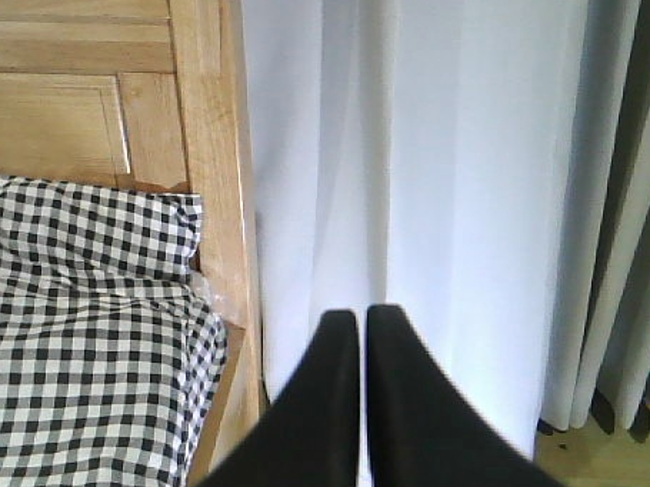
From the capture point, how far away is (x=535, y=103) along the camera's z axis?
82.9 centimetres

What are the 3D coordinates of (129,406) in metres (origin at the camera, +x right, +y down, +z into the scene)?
(-0.171, 0.141, 0.647)

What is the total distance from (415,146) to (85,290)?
0.402 m

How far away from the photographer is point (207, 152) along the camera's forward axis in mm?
786

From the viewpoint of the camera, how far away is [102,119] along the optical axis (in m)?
0.785

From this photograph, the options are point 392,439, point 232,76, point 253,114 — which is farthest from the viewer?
point 253,114

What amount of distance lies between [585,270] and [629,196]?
0.441ft

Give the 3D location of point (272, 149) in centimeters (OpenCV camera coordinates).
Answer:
(-6.8, -12.1, 90.2)

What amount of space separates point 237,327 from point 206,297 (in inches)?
3.35

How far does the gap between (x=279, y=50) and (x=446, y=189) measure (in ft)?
0.895

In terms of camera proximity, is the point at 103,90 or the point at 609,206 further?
the point at 609,206

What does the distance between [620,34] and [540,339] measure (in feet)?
1.363

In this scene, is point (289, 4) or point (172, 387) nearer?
point (172, 387)

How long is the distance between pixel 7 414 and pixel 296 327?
424 mm

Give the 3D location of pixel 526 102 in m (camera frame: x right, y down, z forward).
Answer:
(0.242, -0.169, 0.830)

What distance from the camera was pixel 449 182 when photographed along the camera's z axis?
2.921 ft

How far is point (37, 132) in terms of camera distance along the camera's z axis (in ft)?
2.614

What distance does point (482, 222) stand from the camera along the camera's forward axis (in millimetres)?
911

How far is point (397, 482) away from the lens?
72mm

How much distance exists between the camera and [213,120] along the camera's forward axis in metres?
0.763

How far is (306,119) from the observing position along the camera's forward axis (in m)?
0.892

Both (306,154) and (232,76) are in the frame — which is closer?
(232,76)

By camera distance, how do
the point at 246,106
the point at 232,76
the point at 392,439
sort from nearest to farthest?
the point at 392,439, the point at 232,76, the point at 246,106
